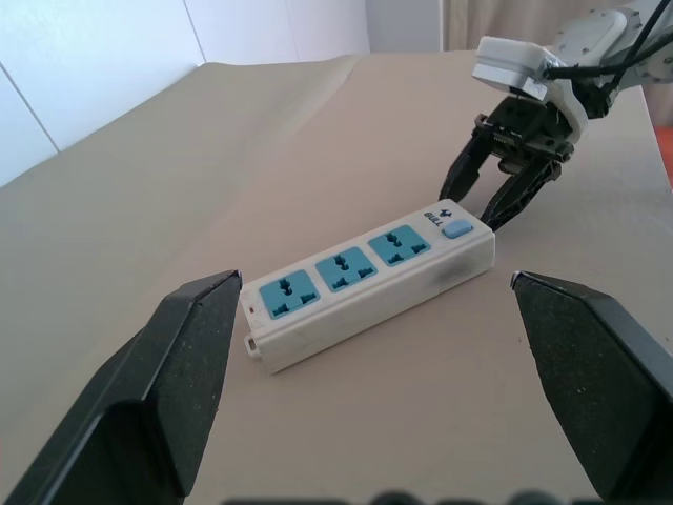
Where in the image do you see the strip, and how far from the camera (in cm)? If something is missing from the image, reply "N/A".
x=368, y=285, 27 cm
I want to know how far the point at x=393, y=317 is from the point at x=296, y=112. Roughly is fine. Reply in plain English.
42 cm or so.
